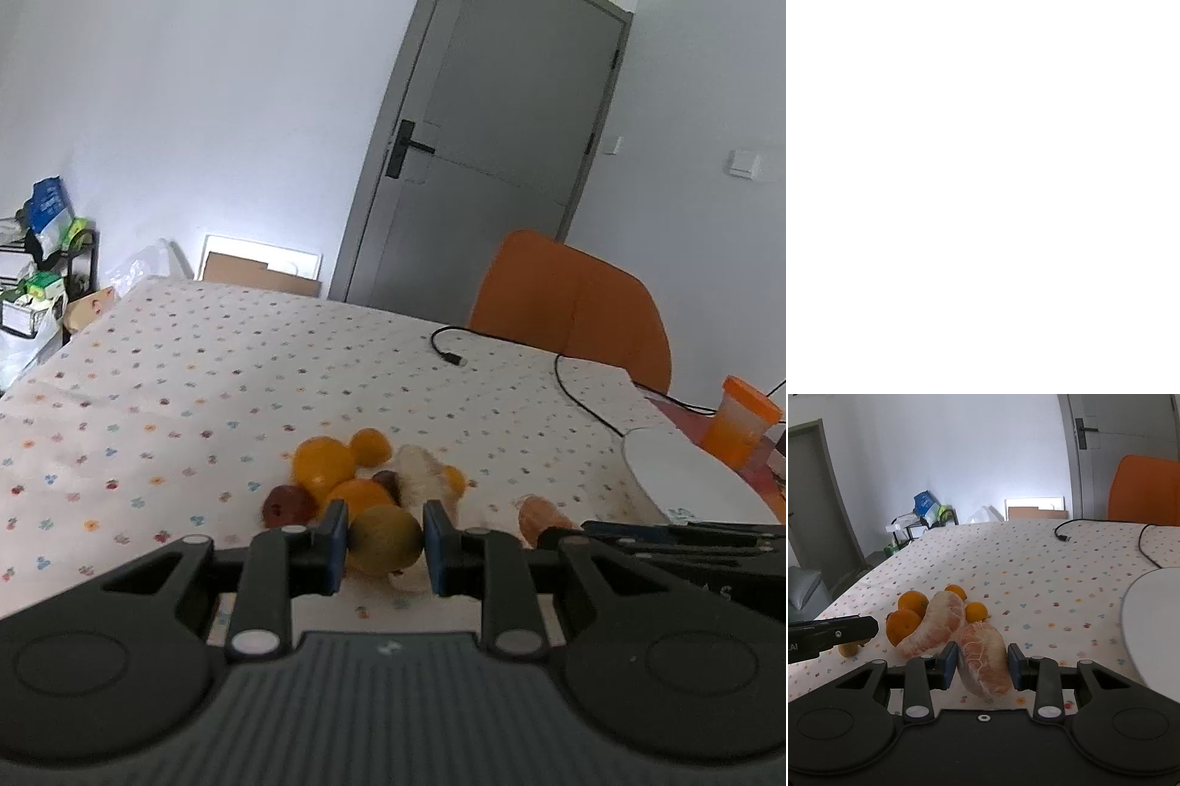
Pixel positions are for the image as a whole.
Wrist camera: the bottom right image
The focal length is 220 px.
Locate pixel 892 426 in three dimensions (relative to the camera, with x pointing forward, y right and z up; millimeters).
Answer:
(1581, -862, 1549)

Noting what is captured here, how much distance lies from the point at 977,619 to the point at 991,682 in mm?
121

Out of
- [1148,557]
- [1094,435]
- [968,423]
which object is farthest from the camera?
[968,423]

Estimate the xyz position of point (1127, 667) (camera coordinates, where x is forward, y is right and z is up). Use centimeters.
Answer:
(15.5, 12.2, -6.5)

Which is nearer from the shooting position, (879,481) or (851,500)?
(879,481)

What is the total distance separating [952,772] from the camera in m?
0.035

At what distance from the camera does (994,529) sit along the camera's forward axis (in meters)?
0.490

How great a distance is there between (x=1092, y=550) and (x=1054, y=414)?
143.7 cm

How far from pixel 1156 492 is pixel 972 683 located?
27.61 inches

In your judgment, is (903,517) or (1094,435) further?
(903,517)

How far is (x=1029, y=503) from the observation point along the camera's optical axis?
63.32 inches

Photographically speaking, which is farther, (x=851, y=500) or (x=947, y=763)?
(x=851, y=500)

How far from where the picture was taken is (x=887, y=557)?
7.269 feet

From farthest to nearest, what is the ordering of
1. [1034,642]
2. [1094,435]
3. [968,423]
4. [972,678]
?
[968,423]
[1094,435]
[1034,642]
[972,678]

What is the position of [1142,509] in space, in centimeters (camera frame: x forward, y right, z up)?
(48.4, 44.2, 22.6)

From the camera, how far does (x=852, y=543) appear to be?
7.812 ft

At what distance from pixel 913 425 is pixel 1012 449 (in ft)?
3.112

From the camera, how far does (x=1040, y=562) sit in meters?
0.325

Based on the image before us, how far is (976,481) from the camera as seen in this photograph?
1677mm

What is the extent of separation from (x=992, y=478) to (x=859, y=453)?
1579mm

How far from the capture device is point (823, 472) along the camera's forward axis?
1.818 metres

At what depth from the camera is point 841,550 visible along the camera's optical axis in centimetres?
227.7

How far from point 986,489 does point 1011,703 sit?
1.771 m
